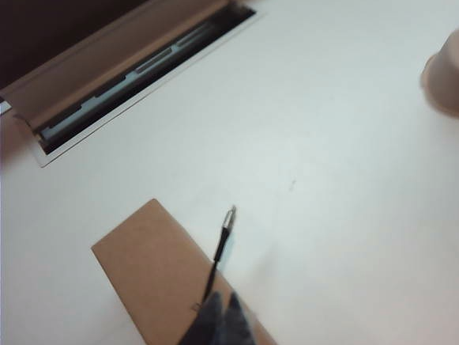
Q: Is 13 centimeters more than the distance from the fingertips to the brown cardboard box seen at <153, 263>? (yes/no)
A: No
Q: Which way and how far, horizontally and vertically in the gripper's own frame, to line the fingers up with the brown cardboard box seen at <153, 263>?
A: Left: 7.6 centimeters / down: 13.2 centimeters
